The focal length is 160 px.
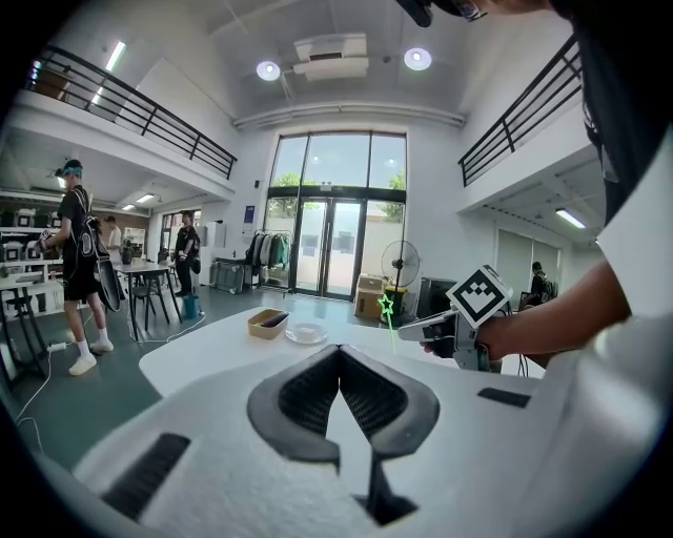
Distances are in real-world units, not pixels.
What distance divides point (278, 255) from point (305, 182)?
2192mm

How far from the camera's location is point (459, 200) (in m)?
3.114

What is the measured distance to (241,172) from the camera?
12.780ft

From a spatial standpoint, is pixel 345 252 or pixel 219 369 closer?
pixel 219 369

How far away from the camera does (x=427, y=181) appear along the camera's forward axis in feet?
10.740

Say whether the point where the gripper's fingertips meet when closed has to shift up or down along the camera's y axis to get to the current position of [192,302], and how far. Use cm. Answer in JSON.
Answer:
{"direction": "down", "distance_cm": 43.3}

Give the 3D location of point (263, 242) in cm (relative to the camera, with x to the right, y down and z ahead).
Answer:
(-172.1, -61.1, 350.0)

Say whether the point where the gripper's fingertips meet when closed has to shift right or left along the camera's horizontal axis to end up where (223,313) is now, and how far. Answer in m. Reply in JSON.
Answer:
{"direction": "left", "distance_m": 1.934}

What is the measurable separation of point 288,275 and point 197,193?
3851 millimetres

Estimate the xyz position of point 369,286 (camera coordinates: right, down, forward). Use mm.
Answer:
(693, 386, 3309)

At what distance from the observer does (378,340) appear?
1.893ft

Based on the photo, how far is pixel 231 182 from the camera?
394.8cm

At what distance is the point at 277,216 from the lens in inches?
162.43

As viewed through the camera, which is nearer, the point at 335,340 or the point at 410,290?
the point at 335,340

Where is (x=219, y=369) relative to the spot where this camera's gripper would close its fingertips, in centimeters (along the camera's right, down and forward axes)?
(-30.6, 20.4, 19.7)

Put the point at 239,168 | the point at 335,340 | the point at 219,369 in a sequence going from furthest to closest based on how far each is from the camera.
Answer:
the point at 239,168 > the point at 335,340 > the point at 219,369

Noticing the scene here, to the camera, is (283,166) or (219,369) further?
(283,166)

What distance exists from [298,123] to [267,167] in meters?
1.640

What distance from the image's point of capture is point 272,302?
323.7cm

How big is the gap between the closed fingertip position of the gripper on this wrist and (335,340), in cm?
48.7

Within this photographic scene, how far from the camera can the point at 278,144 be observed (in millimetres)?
3951

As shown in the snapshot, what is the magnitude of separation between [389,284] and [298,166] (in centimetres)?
402.8

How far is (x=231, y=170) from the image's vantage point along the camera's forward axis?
155.21 inches

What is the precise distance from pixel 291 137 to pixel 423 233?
4.760 metres

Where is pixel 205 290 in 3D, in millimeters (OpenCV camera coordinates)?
(-3276, 559, 3285)

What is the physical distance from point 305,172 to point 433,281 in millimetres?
4136

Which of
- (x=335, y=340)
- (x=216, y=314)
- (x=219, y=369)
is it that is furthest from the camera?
(x=216, y=314)
